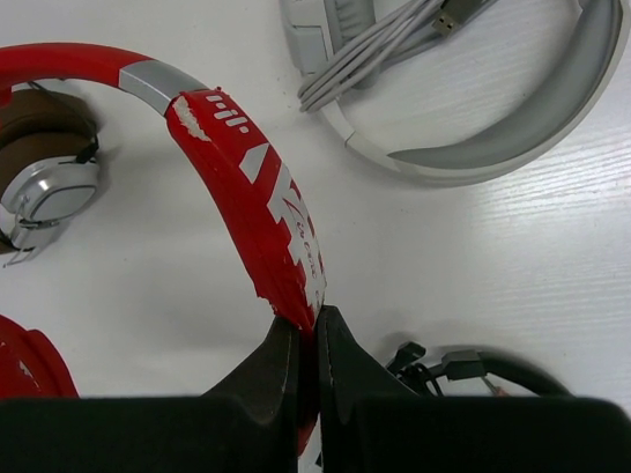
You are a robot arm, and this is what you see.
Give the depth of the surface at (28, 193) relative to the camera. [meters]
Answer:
0.342m
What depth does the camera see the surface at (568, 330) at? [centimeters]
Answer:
30.0cm
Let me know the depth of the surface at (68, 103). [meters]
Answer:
0.361m
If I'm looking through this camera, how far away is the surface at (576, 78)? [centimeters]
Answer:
24.3cm
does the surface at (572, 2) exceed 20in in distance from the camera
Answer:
No
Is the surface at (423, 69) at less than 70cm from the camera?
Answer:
Yes
